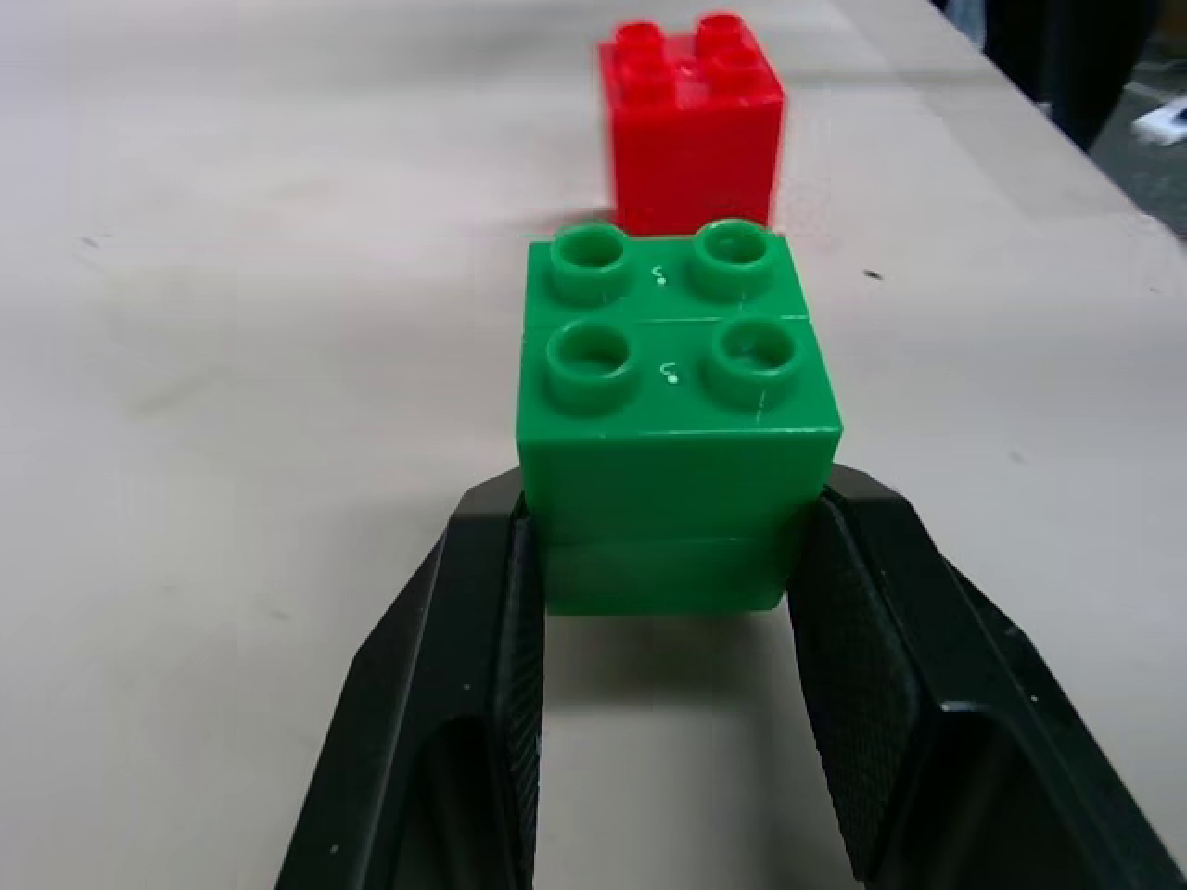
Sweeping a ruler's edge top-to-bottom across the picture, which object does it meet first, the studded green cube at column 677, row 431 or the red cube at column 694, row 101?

The red cube.

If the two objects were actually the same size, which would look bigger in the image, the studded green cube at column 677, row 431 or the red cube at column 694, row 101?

The studded green cube.

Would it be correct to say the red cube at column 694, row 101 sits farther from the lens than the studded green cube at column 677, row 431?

Yes.

